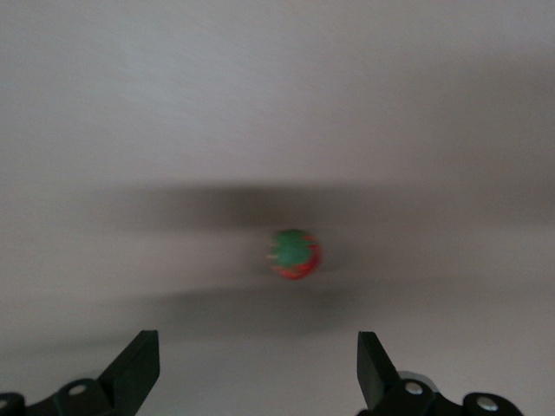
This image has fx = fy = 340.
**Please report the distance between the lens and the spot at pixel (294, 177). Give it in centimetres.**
22 centimetres

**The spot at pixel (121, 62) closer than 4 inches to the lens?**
nope

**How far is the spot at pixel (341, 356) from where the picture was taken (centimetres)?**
26 centimetres

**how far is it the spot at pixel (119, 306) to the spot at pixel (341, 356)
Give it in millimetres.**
164 millimetres

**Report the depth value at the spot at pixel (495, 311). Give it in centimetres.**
27 centimetres

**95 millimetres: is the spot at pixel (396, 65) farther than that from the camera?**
yep

